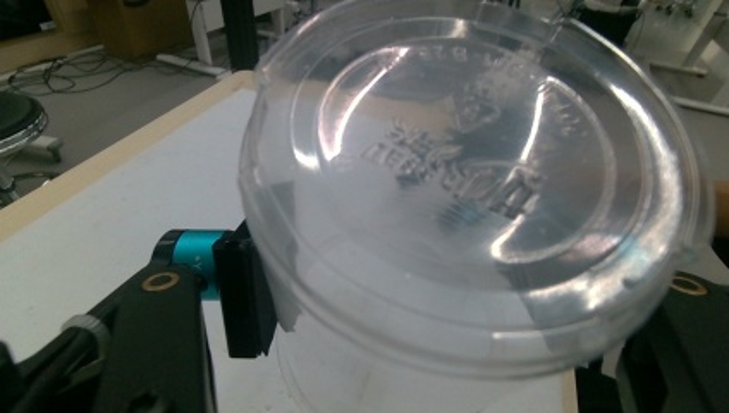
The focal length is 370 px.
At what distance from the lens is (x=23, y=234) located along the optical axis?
1.174 ft

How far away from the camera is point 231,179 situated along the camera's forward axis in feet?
1.46

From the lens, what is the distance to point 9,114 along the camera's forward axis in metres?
0.91

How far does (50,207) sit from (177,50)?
2271 mm

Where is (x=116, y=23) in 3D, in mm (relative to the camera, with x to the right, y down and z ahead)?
(-1379, -1016, 2051)

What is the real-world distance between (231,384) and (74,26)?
9.039 feet

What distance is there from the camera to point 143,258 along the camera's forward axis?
0.34 metres

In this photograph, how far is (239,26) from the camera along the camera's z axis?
4.193 ft

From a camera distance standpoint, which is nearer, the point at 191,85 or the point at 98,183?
the point at 98,183

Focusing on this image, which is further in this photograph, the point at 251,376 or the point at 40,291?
the point at 40,291

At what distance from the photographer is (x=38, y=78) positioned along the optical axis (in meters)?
1.98

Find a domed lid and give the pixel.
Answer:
(471, 172)

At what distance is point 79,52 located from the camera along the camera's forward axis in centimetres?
224.5

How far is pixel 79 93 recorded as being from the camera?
1.89 metres

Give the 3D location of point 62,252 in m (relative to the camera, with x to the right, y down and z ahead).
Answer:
(-0.280, 0.042, 0.343)

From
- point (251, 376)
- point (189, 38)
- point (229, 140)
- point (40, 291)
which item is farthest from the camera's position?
point (189, 38)

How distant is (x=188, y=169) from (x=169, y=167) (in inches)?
0.90

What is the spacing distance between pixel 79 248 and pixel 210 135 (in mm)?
225
